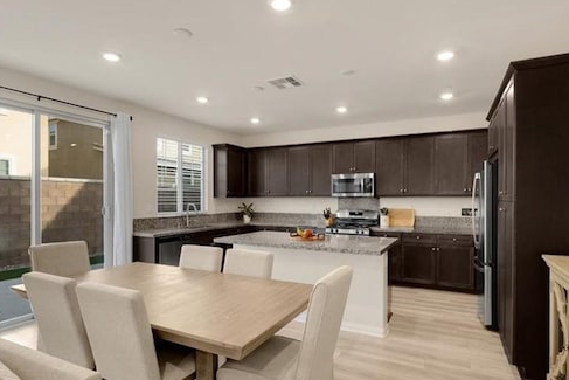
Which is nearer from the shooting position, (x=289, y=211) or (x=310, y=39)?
(x=310, y=39)

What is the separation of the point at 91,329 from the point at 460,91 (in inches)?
172

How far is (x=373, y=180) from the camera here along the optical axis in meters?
5.42

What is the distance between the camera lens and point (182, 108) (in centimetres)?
482

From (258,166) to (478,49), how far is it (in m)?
4.30

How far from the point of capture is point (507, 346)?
253cm

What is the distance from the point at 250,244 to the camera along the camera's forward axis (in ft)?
11.5

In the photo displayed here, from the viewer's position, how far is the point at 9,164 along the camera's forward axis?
11.6 ft

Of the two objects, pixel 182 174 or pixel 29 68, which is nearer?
pixel 29 68

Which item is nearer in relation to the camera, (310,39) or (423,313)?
(310,39)

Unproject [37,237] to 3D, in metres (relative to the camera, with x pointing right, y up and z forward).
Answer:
(-2.69, -0.53, 3.56)

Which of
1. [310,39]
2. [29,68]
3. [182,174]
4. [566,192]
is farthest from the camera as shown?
[182,174]

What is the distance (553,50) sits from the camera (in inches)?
115

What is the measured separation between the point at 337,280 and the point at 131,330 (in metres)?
0.96

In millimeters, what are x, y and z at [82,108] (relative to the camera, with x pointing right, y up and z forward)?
(-2432, 975, 4005)

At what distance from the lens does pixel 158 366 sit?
1.56m

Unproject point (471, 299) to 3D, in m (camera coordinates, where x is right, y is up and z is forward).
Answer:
(2.44, -1.44, 4.22)

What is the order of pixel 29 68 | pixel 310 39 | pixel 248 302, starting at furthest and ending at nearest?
pixel 29 68
pixel 310 39
pixel 248 302

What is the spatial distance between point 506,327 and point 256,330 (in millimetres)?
2254

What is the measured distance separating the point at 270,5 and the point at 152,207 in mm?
3528

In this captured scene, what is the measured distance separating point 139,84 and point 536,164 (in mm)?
3863

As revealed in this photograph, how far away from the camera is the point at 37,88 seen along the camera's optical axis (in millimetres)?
3603

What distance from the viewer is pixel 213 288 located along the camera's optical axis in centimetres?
215
